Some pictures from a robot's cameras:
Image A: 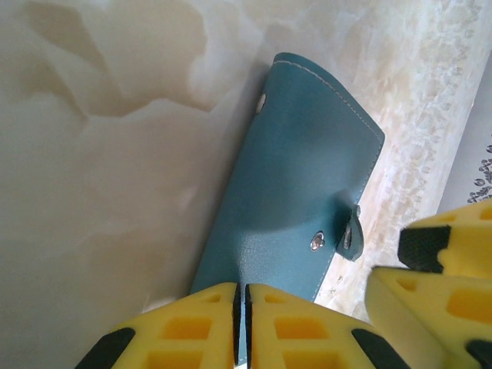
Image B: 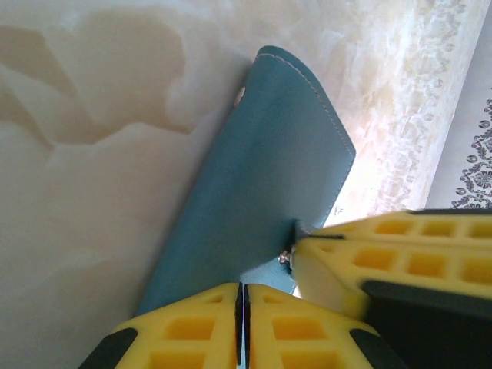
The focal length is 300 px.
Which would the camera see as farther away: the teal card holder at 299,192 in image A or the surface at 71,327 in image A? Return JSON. {"value": "teal card holder at 299,192 in image A"}
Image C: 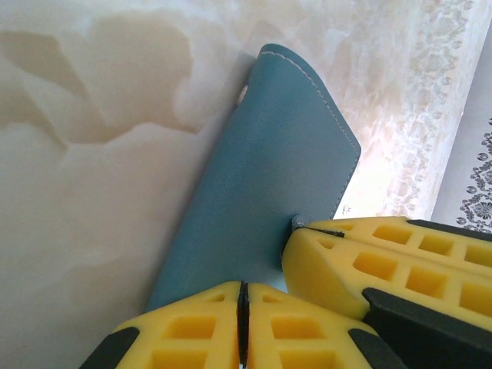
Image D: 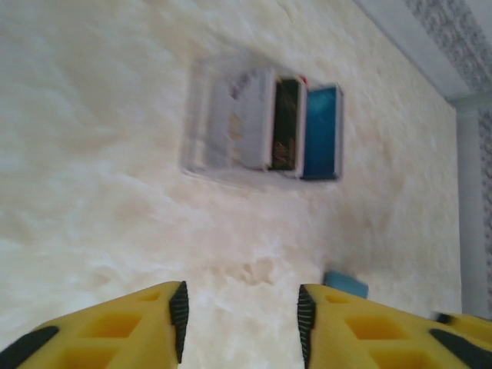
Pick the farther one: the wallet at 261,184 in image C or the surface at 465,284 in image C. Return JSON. {"value": "wallet at 261,184 in image C"}
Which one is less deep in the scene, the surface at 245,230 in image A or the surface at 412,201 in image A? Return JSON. {"value": "surface at 245,230 in image A"}
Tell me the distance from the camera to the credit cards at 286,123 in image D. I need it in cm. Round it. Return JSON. {"value_cm": 26}
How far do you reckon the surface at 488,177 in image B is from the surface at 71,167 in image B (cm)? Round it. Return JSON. {"value_cm": 63}
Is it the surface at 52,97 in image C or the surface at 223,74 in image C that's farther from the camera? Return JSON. {"value": "surface at 223,74 in image C"}
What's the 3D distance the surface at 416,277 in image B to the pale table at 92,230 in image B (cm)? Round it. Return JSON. {"value_cm": 7}
